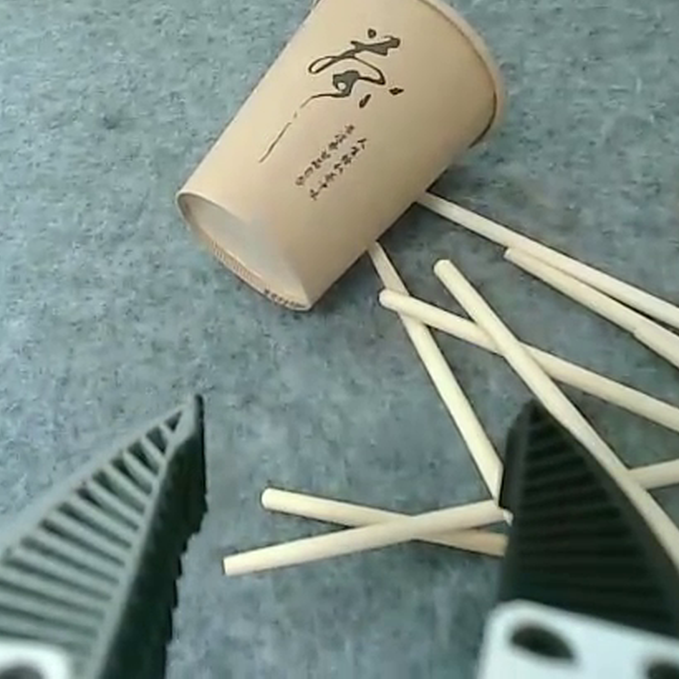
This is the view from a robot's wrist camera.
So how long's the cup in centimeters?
9.4 cm
